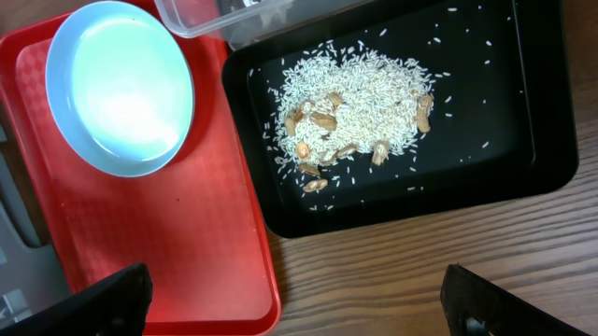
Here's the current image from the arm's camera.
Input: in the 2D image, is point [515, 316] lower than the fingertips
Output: Yes.
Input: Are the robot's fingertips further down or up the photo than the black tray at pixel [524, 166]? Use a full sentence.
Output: The robot's fingertips are further down in the photo.
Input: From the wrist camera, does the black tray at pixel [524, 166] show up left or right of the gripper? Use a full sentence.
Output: With the gripper as reference, the black tray sits to the right.
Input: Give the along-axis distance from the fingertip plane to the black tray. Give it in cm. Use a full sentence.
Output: Depth-wise, along the approach, the black tray lies in front of the fingers by 18.4 cm.
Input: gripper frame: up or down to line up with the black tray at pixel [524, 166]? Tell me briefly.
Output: Move down.
